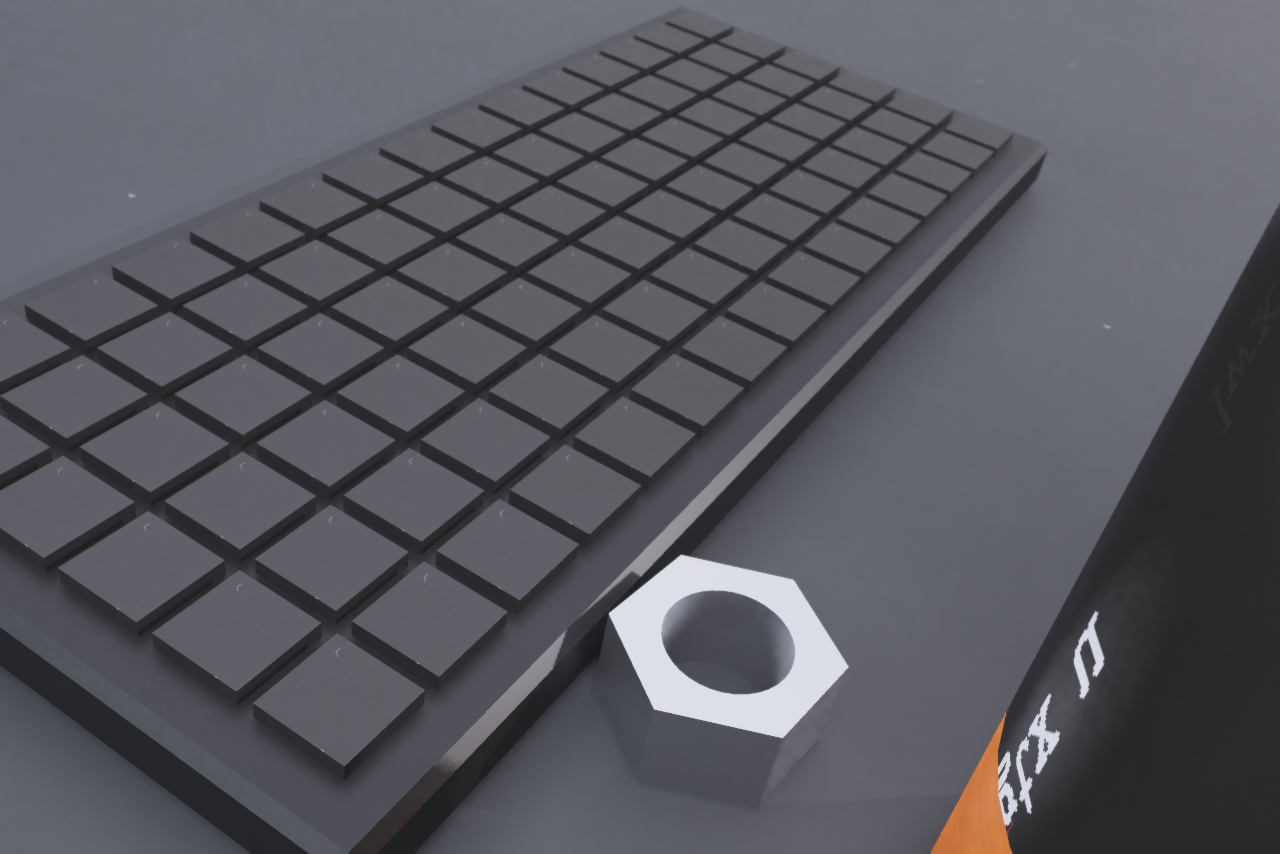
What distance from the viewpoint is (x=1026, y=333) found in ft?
1.001

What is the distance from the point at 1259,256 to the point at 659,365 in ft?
0.474

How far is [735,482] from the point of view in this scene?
226 mm

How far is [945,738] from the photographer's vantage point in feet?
0.656

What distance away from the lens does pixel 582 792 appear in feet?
0.594

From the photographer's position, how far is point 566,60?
0.357 m

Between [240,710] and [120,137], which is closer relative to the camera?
[240,710]

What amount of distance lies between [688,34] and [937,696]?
0.242 meters

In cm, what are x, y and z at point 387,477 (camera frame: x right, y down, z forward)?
(-4.1, 0.8, 20.2)

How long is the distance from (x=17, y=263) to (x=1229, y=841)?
0.816 feet

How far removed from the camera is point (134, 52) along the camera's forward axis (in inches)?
13.67

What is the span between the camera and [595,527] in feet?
0.659

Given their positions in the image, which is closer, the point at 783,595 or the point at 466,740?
the point at 466,740

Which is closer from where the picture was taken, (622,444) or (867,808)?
(867,808)

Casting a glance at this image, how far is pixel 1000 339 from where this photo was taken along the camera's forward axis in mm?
301

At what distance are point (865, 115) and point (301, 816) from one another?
26.9 cm

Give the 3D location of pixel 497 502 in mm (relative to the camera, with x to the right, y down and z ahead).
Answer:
(-23, 12, 202)
